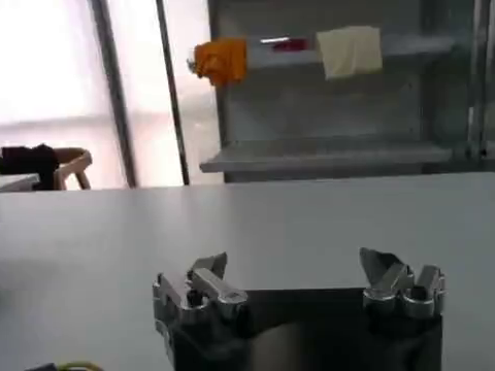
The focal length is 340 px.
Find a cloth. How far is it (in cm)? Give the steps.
Position in the image: (351, 52)
Edges: (322, 56), (380, 45)
Size in pixels = sqrt((380 - 322)^2 + (56 - 45)^2) = 59 px
Actual size: about 18.7 cm
Distance = focal length * actual size / size in pixels = 340 * 18.7 / 59 = 107.8 cm
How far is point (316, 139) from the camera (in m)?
1.514
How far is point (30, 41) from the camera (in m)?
1.905
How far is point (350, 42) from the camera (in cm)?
110.4
